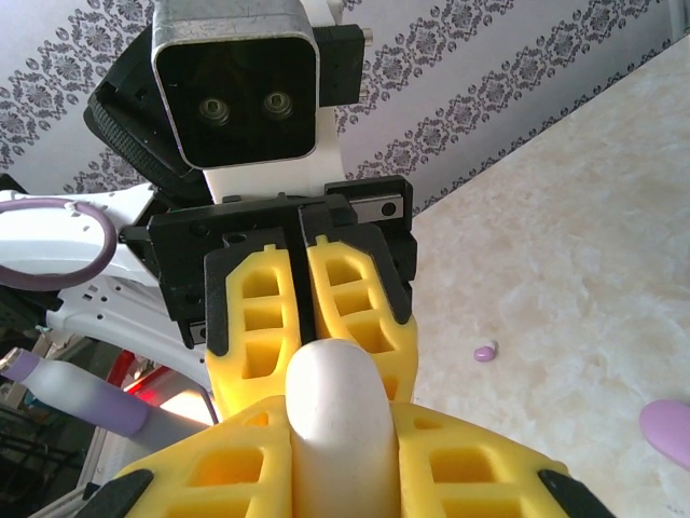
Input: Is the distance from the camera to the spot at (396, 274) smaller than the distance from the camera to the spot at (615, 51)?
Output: Yep
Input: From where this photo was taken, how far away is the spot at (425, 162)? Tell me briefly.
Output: The distance between the lens and the spot at (425, 162) is 73.4 cm.
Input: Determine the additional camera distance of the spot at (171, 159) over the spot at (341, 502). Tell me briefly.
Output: The difference in camera distance, the spot at (171, 159) minus the spot at (341, 502), is 12.9 cm.
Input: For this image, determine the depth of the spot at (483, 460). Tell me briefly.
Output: The depth of the spot at (483, 460) is 7.1 cm.
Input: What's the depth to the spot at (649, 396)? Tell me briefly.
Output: Relative to the camera, the spot at (649, 396) sits at a depth of 36.5 cm.
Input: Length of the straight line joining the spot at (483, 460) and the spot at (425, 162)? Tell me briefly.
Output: As the crow flies, the spot at (483, 460) to the spot at (425, 162) is 70.5 cm.
